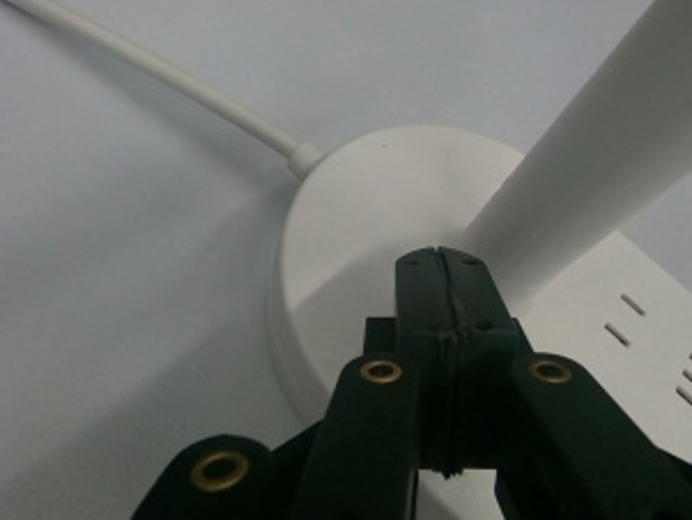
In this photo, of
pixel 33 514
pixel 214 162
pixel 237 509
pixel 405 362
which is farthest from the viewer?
pixel 214 162

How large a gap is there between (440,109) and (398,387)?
15.3 centimetres

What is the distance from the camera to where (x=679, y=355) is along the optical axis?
127 mm

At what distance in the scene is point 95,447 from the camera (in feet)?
0.377

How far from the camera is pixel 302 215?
0.121 meters

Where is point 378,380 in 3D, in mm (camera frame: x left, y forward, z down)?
(-5, 68, 17)

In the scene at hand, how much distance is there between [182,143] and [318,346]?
0.285 ft

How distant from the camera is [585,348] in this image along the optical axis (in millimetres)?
121

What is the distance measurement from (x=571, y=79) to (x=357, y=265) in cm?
17.3

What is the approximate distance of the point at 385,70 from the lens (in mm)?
197

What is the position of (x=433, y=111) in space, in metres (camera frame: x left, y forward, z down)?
(-0.035, 0.194, -0.058)

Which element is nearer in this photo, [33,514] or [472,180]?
[33,514]

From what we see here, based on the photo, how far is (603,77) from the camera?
72 millimetres

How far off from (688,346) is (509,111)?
4.62 inches

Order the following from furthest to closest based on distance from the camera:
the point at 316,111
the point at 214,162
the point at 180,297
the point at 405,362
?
the point at 316,111, the point at 214,162, the point at 180,297, the point at 405,362

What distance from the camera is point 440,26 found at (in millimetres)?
220

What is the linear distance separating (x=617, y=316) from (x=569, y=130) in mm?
71

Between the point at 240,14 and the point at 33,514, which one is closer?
the point at 33,514

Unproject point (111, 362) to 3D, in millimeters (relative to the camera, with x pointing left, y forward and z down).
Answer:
(56, 124, 25)

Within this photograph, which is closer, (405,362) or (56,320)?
(405,362)

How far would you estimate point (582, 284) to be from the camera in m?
0.131

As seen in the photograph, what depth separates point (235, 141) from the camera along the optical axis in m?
0.164
